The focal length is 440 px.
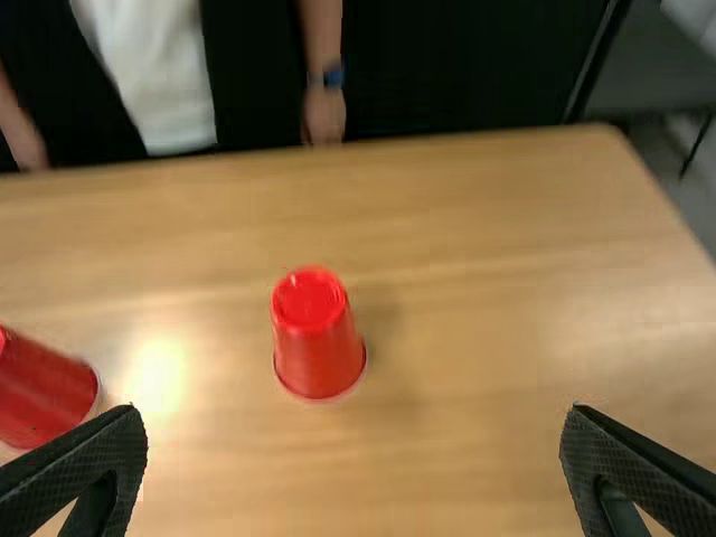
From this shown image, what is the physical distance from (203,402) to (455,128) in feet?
2.122

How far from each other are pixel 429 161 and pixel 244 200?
0.261 meters

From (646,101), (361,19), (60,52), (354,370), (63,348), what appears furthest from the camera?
(646,101)

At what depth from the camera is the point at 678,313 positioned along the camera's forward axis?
1.524 ft

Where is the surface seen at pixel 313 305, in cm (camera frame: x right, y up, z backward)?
(-3.0, -2.9, -35.2)

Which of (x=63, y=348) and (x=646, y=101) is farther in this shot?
(x=646, y=101)

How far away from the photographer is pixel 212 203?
1.893ft

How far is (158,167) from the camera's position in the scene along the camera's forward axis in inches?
24.37

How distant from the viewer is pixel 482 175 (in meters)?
0.594

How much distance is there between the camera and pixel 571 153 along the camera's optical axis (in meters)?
0.615

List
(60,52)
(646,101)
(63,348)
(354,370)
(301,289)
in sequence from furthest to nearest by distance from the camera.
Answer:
(646,101) > (60,52) > (63,348) > (354,370) > (301,289)

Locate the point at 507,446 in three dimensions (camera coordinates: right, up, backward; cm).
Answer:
(14.2, -16.0, -39.1)

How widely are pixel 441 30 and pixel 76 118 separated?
1.782 ft

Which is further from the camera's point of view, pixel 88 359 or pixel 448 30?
pixel 448 30

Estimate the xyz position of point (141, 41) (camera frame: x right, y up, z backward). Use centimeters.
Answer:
(-25.4, 27.8, -52.1)

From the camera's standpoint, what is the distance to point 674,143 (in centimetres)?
171.5

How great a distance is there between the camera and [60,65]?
534 mm

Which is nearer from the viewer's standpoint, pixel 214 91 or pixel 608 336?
pixel 608 336

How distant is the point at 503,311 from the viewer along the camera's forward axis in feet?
1.547

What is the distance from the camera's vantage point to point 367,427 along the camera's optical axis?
0.405m

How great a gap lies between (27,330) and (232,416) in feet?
0.854

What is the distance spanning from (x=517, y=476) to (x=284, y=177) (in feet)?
1.473

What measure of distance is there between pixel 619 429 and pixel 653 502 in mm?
13
